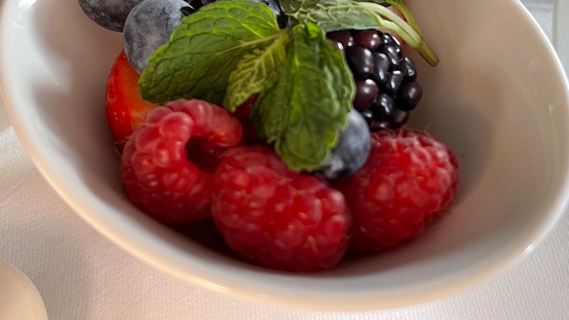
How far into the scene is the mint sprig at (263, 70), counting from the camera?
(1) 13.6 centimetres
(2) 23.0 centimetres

1

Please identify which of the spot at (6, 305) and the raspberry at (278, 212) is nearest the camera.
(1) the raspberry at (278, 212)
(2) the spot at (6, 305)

1

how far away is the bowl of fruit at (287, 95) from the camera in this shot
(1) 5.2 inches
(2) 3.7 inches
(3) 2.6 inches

1

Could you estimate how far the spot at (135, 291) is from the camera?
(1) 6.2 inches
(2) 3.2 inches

1

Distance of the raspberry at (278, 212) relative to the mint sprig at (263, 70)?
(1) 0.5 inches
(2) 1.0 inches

2

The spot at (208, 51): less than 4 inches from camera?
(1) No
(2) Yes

1

